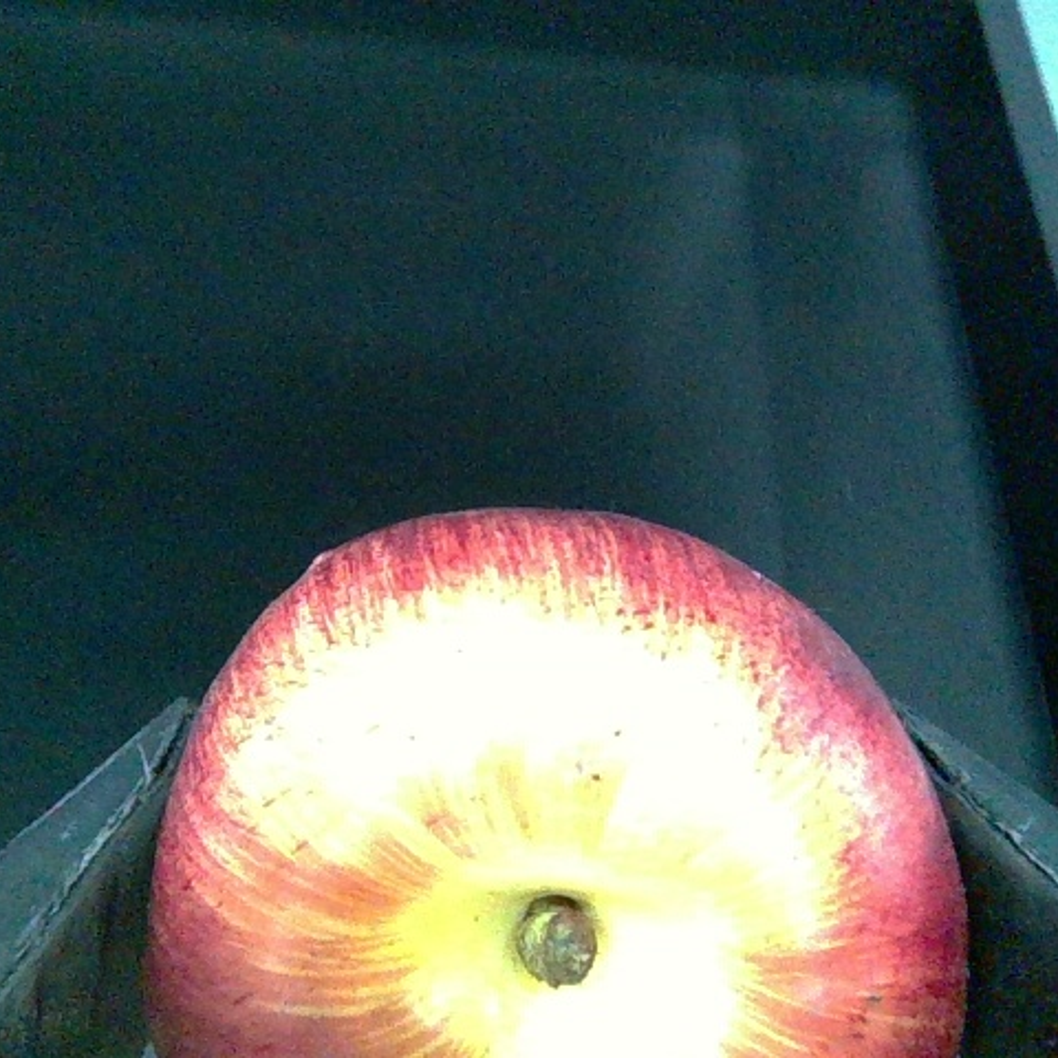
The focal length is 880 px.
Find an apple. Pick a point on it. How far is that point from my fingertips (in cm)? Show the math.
Where the fingertips would meet: at (536, 736), depth ≈ 10.0 cm
Apple: at (556, 862), depth ≈ 6.8 cm
Forward = object depth - fingertip depth = 6.8 - 10.0 = -3.2 cm
Right of the fingertips ≈ -0.1 cm
Down from the fingertips ≈ 0.3 cm
Straight-line distance = sqrt(forward^2 + right^2 + down^2) = sqrt((-3.2)^2 + (-0.1)^2 + 0.3^2) = 3.2 cm
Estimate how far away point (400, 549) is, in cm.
7.6
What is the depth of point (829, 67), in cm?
54.7
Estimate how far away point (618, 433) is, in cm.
44.5
